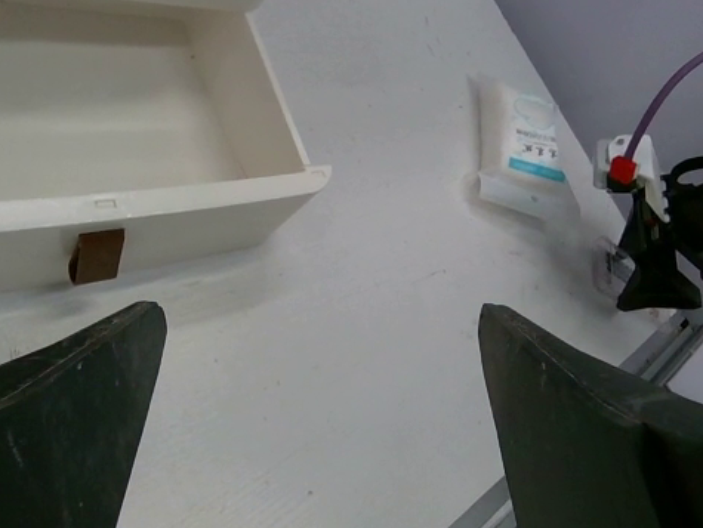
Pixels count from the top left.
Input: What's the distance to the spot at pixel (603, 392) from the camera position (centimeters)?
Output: 8.8 centimeters.
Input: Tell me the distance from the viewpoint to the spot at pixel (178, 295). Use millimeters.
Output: 338 millimeters.
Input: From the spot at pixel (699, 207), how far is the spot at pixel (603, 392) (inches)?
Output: 19.4 inches.
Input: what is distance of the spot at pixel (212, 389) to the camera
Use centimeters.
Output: 32.8 centimeters.
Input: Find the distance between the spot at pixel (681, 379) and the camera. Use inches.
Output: 24.1 inches.
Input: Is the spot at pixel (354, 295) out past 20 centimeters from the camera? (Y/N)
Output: Y.
